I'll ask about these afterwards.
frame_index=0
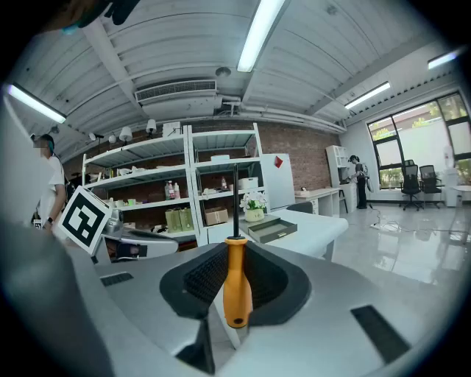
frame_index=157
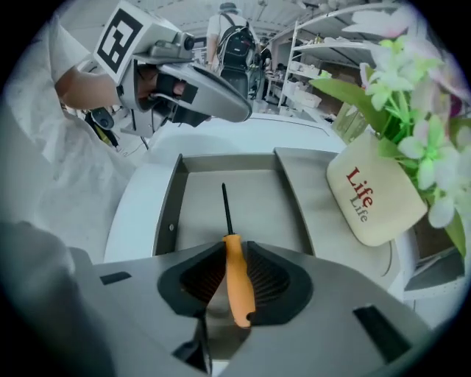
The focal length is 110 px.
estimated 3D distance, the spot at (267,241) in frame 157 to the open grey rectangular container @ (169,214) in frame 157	0.12m
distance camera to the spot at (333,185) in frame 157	0.11m
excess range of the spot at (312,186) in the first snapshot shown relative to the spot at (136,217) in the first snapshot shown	0.98m
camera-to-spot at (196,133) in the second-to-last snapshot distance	1.36m
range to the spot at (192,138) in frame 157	0.25m
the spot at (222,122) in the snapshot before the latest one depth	2.09m
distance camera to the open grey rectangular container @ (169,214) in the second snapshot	0.11m
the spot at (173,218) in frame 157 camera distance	0.12m
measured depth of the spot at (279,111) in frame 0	1.97m
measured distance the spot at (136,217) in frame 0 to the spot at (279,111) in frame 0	3.48m
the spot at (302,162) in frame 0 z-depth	2.52m
